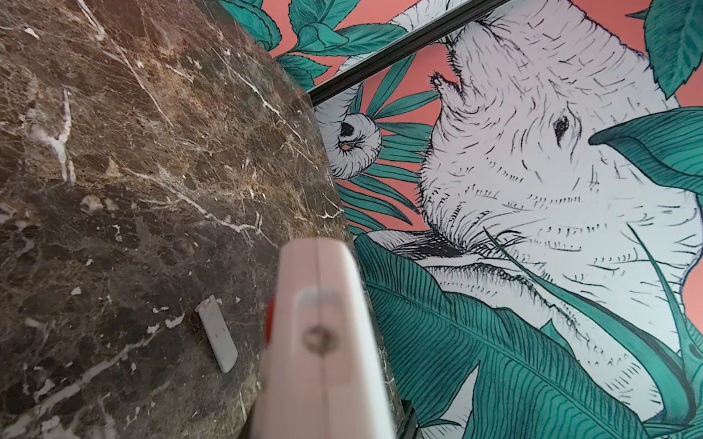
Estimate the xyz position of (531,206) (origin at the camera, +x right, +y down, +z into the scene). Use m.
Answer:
(0.361, -0.026, 0.775)

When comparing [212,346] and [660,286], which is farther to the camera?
[660,286]

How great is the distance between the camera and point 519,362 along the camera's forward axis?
75.7cm

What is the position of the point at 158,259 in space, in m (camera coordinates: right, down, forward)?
(-0.156, 0.030, 0.269)

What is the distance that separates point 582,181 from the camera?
75.2 cm

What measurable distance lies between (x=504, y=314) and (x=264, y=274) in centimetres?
55.8

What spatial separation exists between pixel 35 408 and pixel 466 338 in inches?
29.64

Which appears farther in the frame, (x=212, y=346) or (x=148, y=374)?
(x=212, y=346)

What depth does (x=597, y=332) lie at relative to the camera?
723mm

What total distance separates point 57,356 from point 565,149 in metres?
0.854

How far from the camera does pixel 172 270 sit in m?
0.279

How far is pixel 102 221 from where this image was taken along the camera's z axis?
0.230 metres

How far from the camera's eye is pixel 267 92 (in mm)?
614

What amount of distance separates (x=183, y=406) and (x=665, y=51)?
95.3 centimetres

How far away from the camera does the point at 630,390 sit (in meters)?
0.702

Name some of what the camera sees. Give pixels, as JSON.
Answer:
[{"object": "remote", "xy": [321, 393]}]

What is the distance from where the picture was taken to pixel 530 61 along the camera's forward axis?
80.6 cm

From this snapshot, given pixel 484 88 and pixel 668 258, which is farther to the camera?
pixel 484 88
